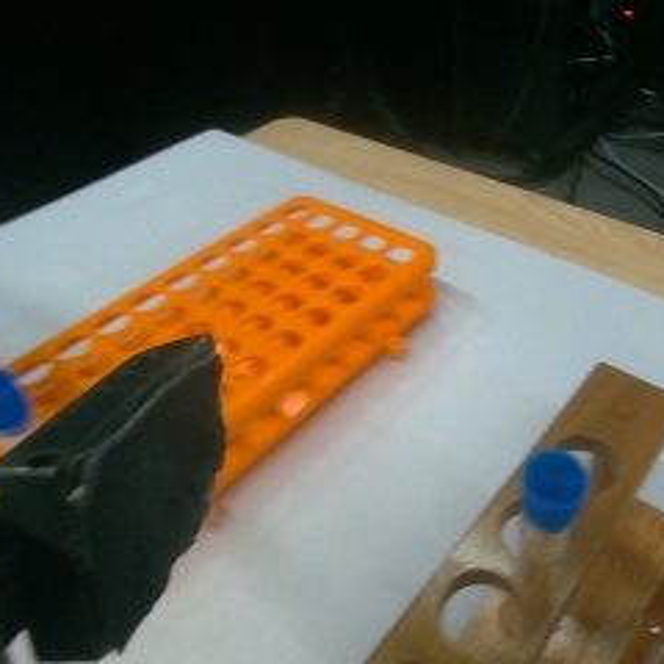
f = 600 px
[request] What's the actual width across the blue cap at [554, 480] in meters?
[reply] 0.015
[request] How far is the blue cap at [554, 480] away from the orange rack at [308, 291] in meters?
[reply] 0.215
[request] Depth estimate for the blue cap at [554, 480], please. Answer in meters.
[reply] 0.146
